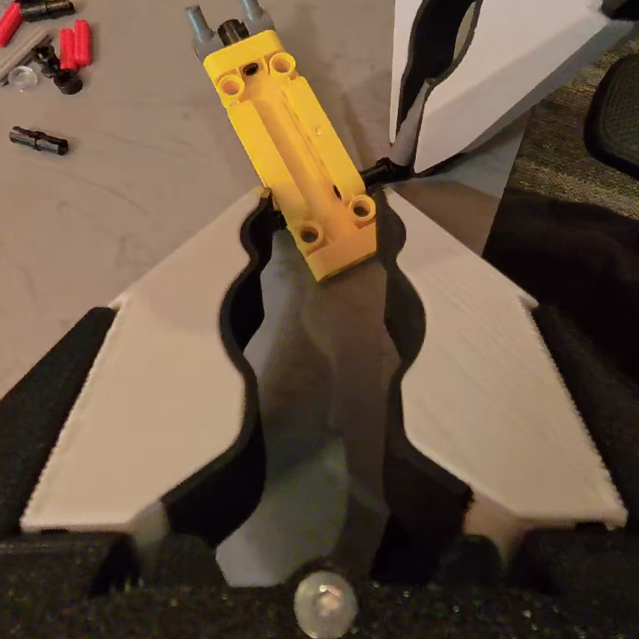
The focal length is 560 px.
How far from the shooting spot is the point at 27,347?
149 mm

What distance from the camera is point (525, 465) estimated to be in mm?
71

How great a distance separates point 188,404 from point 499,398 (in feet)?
0.14

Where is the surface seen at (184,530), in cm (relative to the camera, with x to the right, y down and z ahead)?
(-1.6, 2.5, 7.1)

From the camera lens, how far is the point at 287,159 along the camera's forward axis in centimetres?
15.3

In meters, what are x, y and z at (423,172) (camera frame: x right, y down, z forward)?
(0.029, -0.042, 0.151)

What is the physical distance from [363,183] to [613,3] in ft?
0.26

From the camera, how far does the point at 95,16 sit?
0.575 ft

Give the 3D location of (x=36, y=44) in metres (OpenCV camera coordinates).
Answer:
(-0.090, -0.088, 0.168)

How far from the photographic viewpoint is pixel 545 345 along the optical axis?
0.285 feet

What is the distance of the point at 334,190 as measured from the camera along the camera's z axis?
152 millimetres

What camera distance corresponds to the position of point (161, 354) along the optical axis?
0.09m

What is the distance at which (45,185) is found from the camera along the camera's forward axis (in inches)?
6.33

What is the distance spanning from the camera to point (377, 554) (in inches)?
5.44
